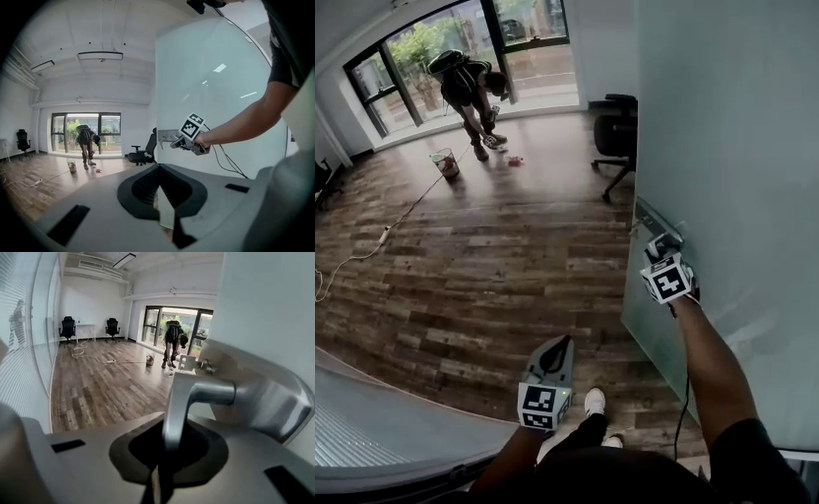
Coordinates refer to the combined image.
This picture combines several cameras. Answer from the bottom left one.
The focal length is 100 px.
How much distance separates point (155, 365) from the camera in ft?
8.992

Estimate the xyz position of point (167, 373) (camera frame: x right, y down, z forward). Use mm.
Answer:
(247, -102, 2415)

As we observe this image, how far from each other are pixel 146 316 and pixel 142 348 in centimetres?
169.8

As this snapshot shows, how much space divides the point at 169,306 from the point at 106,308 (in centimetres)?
304.5

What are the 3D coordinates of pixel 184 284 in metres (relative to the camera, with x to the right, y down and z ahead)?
(0.765, -2.865, 2.144)

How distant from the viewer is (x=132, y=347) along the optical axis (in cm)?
388.3

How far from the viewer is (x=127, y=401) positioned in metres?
1.480

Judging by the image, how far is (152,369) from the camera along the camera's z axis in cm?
249.7

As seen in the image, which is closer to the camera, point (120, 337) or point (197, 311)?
point (197, 311)

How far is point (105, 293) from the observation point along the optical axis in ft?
11.050

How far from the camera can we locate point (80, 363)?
7.188 feet

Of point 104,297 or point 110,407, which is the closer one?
point 110,407

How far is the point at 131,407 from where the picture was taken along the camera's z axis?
140.2cm

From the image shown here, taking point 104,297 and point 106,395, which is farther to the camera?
point 104,297

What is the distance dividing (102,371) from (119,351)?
143.7cm

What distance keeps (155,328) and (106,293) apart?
9.961ft

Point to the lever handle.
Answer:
(199, 391)

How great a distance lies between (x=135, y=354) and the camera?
3260mm
